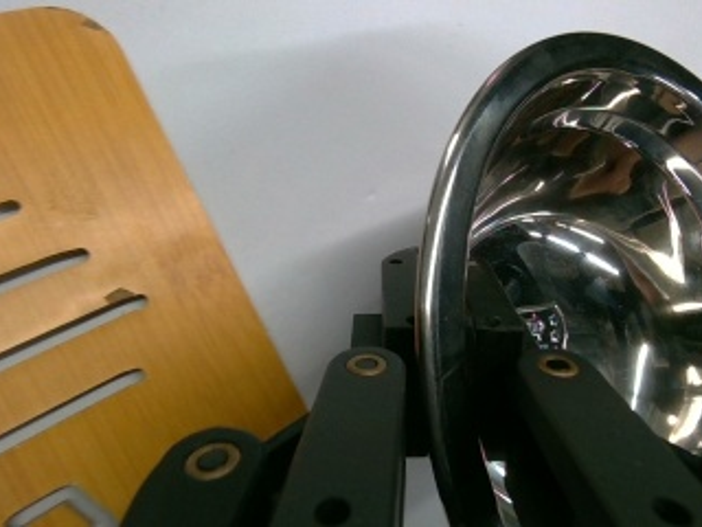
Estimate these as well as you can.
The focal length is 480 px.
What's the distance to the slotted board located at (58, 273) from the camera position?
4.3 in

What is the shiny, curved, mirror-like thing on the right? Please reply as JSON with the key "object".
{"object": "metal bowl"}

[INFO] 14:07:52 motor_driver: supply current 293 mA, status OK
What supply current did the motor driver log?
293 mA

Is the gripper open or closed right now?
It looks closed around the rim of the metal bowl.

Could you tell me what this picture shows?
A black robotic gripper has its fingers on either side of the rim of a shiny metal bowl, with a slotted wooden board lying to the left on a white surface.

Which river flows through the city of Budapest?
The Danube flows through Budapest.

